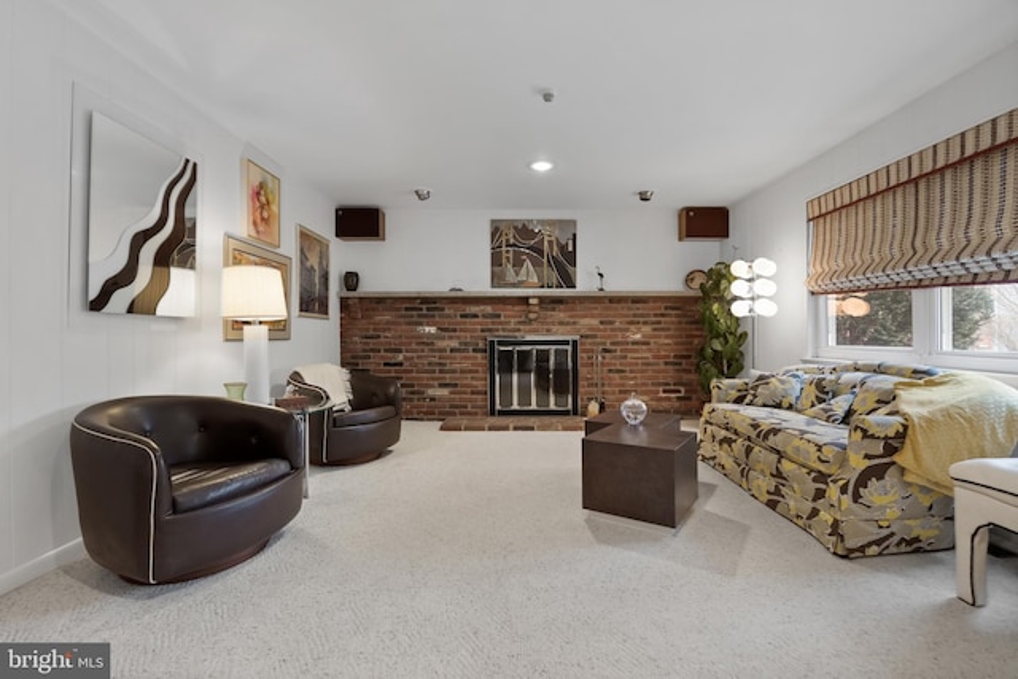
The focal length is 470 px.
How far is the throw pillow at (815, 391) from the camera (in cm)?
319.0
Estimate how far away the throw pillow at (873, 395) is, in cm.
261.7
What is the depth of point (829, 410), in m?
2.887
